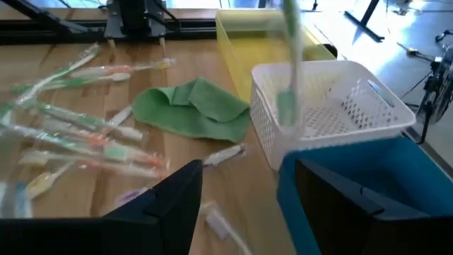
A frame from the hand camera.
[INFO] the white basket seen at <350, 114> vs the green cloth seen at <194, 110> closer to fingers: The green cloth.
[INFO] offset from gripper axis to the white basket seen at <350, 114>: Right by 19.4 centimetres; down by 6.2 centimetres.
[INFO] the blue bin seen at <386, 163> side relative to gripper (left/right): Right.
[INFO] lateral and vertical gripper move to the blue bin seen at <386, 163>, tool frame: Right by 20.5 centimetres; down by 10.4 centimetres.
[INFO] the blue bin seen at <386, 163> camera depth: 31.8 centimetres.
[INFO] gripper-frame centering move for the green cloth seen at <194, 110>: Left by 7.1 centimetres; down by 5.0 centimetres.
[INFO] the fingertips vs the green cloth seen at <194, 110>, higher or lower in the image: Lower.
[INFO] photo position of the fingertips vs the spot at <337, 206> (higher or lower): Higher.
